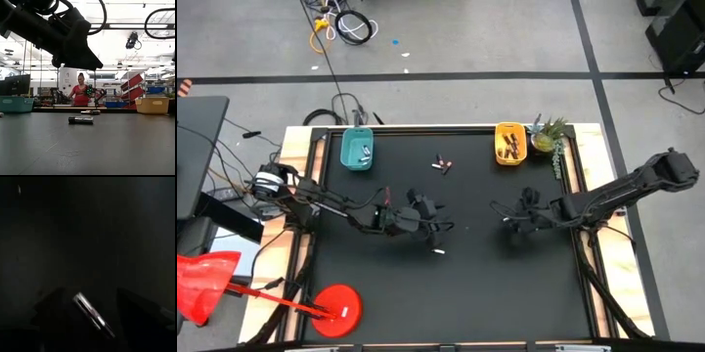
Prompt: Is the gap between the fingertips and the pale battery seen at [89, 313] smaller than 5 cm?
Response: Yes.

